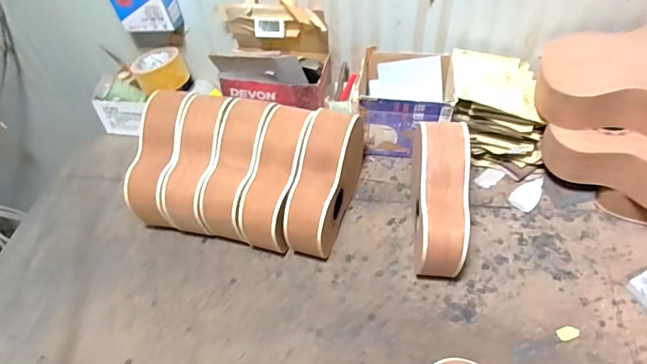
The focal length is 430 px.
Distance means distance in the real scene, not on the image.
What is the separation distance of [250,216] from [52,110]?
35.13 inches

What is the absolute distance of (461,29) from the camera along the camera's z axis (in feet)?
2.62

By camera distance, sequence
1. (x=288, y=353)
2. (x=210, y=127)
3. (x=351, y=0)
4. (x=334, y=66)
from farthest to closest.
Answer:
(x=334, y=66)
(x=351, y=0)
(x=210, y=127)
(x=288, y=353)

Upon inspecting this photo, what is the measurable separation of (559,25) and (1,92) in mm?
1222

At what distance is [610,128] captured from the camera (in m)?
0.68

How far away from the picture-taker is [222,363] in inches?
24.78

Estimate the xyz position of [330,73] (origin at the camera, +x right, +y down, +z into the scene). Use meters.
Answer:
(0.015, -0.227, 0.911)

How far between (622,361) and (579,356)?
5.4cm

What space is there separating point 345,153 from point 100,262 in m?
0.46

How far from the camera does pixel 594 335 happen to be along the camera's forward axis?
24.25 inches

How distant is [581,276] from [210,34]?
0.80m

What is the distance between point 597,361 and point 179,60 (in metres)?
0.89

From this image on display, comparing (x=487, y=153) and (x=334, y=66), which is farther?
(x=334, y=66)

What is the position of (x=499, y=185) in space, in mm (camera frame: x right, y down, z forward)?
(326, 6, 804)

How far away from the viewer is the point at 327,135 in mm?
673

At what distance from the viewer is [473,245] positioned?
0.72m

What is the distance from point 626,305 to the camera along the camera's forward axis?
642mm

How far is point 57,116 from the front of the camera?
1235 millimetres

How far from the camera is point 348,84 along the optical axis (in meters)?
0.88

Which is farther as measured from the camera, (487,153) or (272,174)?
(487,153)

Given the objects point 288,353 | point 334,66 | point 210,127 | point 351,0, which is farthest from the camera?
point 334,66

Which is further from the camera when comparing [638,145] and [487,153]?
[487,153]

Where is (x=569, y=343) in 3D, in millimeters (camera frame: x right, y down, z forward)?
(348, 229, 613)
